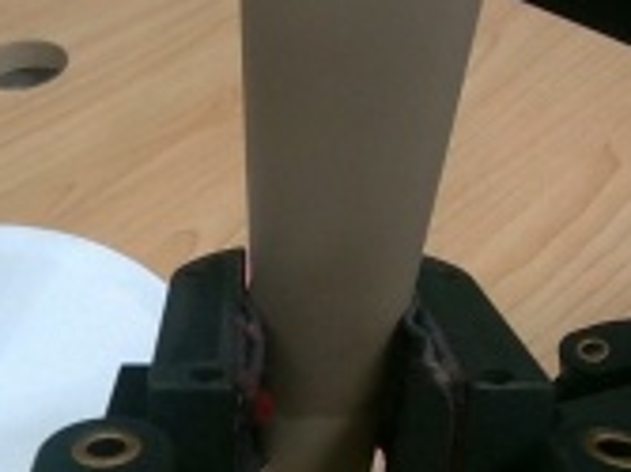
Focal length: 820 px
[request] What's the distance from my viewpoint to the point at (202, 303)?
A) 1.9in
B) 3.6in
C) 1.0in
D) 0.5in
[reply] B)
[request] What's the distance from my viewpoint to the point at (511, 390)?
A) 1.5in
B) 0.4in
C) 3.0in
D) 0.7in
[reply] C)
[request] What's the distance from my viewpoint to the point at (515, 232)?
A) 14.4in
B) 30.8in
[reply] A)
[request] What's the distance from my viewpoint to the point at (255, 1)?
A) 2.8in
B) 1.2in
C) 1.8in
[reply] A)
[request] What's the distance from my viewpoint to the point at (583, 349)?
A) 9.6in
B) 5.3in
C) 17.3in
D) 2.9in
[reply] B)
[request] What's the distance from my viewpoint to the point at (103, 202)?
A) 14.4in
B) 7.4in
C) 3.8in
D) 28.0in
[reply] A)
